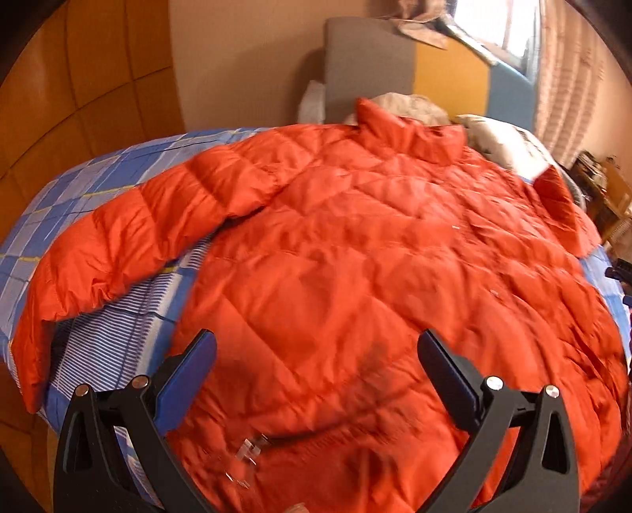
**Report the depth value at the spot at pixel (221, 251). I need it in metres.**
Roughly 0.196 metres from the viewpoint.

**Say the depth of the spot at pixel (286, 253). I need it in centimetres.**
It's roughly 18.2 centimetres from the lens.

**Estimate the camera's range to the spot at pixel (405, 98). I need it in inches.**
28.3 inches from the camera.

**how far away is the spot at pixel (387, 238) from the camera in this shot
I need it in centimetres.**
The camera is 19.3 centimetres from the spot at pixel (387, 238).

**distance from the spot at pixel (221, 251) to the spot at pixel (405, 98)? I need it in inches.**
roughly 35.7 inches

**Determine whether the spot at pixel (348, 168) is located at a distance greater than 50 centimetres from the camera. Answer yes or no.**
No.

